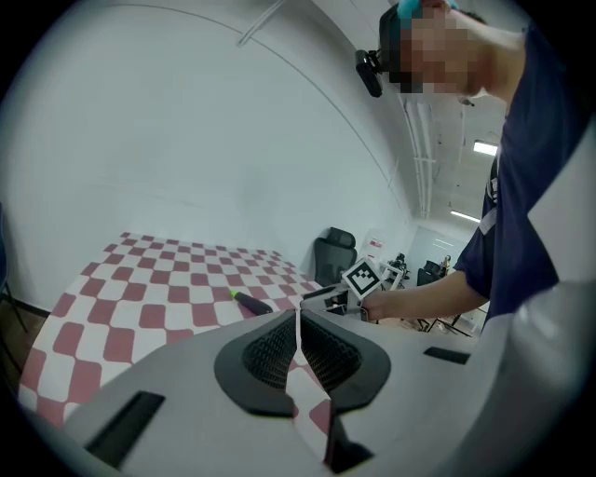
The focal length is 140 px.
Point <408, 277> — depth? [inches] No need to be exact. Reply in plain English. About 109 in.
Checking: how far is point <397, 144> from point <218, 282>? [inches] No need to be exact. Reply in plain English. Somewhere around 87 in.
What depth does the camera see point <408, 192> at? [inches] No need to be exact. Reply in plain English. Somewhere near 77 in.
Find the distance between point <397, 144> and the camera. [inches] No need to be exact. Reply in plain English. Close to 53 in.
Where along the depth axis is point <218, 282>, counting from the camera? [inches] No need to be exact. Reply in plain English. That's 19 in.
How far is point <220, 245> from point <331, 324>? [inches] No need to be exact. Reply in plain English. About 34 in.
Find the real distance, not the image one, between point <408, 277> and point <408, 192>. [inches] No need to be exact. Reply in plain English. Just about 80 in.
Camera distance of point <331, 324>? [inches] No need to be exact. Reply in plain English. 3 in or so.
